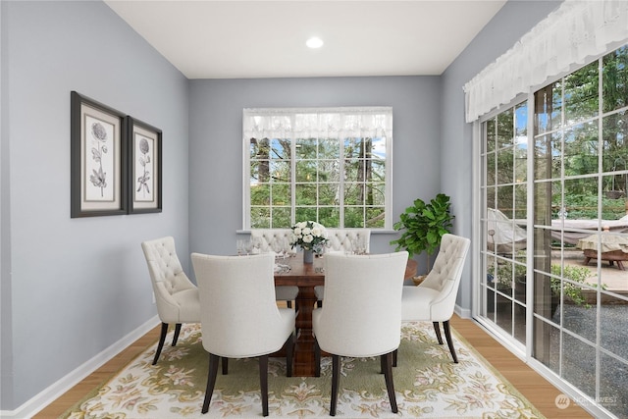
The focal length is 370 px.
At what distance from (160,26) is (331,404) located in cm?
335

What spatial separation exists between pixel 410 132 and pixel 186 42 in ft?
9.10

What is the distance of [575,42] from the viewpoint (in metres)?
2.08

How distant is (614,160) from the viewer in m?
1.97

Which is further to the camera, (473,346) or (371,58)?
(371,58)

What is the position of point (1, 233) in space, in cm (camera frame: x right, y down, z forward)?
(-170, 13, 200)

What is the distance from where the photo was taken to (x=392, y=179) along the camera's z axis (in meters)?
4.69

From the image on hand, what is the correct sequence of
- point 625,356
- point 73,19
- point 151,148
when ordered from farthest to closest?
point 151,148 > point 73,19 > point 625,356

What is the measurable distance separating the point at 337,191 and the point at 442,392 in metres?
2.84

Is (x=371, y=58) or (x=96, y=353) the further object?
(x=371, y=58)

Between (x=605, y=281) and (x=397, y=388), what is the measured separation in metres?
1.38

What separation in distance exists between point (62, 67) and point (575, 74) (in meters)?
3.28

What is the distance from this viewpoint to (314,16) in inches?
123

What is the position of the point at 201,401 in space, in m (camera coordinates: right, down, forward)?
(-0.69, 1.18, 2.26)

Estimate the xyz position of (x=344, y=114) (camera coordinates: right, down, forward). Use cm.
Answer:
(39, -120, 464)

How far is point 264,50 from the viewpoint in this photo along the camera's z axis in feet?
12.5

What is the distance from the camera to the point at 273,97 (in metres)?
4.70

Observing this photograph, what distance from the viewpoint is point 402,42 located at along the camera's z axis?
3646mm

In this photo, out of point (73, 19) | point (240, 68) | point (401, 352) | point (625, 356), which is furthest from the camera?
point (240, 68)

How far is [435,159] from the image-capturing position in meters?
4.66

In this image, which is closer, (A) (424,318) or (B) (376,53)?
(A) (424,318)

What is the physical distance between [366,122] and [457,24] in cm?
158

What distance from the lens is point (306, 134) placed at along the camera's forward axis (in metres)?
4.68
